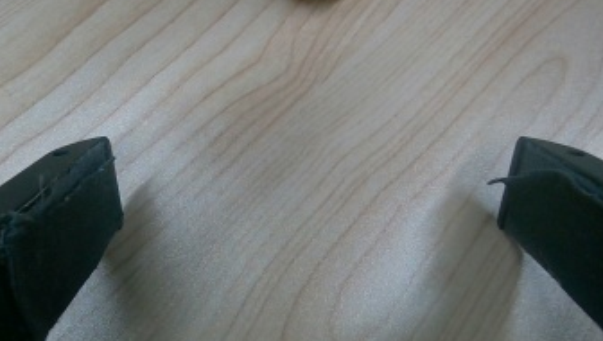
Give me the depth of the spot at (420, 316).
9.2 centimeters
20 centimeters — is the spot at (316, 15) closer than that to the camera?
yes
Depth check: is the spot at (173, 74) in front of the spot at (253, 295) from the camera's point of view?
no
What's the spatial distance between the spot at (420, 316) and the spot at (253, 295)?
3.9 centimeters
